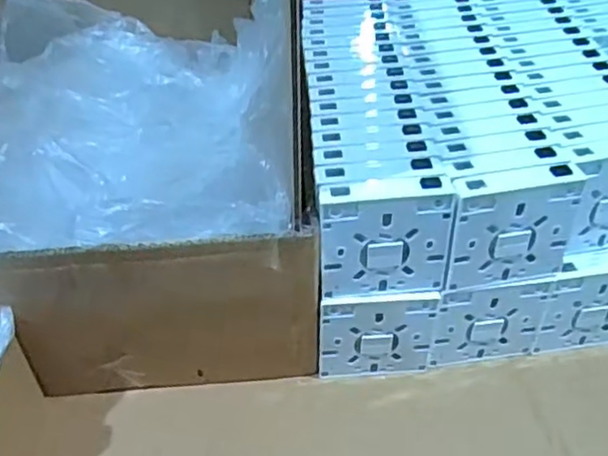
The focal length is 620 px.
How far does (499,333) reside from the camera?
488 mm

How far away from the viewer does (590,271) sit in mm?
464

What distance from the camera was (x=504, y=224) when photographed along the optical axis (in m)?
0.415

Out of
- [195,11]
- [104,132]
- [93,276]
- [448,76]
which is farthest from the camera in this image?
[195,11]

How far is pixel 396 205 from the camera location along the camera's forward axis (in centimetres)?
39.6

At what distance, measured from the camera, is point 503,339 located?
0.495 metres

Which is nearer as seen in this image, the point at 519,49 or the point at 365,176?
the point at 365,176

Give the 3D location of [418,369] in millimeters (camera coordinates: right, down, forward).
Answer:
(92, 113, 500)

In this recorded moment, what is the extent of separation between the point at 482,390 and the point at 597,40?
32.5cm

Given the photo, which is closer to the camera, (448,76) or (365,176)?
(365,176)

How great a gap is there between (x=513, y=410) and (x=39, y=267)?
34.7 centimetres

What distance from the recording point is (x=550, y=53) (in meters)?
0.534

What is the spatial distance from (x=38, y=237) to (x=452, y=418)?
12.31 inches

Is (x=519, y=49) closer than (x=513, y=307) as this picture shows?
No

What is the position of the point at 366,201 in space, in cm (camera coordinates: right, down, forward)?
(4.0, -1.7, 39.4)

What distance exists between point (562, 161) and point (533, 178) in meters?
0.027

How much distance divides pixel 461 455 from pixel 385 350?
9.2 centimetres

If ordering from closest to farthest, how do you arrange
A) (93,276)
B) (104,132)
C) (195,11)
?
(93,276), (104,132), (195,11)

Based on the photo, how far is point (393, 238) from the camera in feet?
1.352

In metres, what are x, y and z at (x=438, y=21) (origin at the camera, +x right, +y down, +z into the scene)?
(0.126, -0.193, 0.584)

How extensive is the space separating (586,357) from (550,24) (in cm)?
29.8

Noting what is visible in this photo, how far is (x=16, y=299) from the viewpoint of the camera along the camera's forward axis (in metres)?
0.409

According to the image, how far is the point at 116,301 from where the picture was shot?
42.8 cm
